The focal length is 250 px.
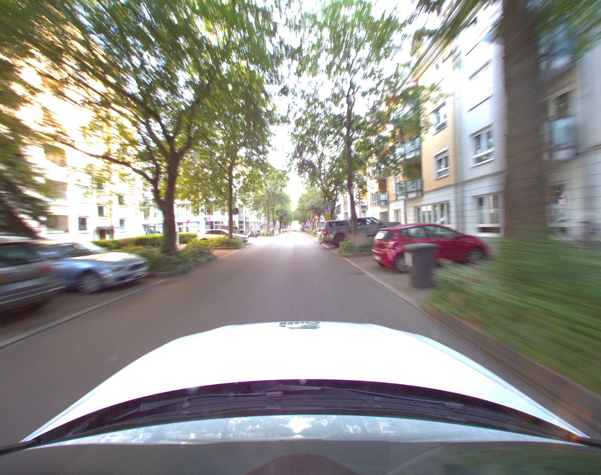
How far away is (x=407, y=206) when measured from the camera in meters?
20.2

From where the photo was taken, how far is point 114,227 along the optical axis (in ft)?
84.3

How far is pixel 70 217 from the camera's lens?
21.3 m

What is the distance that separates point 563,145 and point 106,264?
14049mm

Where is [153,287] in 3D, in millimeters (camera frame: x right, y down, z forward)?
(-4208, 1410, 7189)

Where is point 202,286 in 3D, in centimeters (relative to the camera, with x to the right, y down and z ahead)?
(-274, 133, 708)

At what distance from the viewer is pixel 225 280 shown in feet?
25.1

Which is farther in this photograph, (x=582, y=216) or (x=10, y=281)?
(x=582, y=216)

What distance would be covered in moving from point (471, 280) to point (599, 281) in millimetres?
1502

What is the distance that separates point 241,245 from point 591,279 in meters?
18.9

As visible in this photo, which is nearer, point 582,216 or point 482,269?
point 482,269

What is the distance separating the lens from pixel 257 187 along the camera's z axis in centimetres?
2372

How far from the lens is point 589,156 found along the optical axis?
301 inches

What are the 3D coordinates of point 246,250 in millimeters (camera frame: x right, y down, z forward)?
(-3806, 886, 17774)

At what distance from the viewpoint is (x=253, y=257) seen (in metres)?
13.5

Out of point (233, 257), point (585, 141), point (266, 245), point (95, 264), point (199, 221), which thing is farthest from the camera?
point (199, 221)

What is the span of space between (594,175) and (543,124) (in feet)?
23.6

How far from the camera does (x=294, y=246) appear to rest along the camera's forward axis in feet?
65.7

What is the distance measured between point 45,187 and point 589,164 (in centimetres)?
2152

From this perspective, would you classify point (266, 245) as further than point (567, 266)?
Yes

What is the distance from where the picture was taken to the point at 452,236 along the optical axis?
8195 mm

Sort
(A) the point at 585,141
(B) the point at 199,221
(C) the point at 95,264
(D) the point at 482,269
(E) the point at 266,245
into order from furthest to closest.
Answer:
1. (B) the point at 199,221
2. (E) the point at 266,245
3. (A) the point at 585,141
4. (C) the point at 95,264
5. (D) the point at 482,269

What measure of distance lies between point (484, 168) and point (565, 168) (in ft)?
11.9
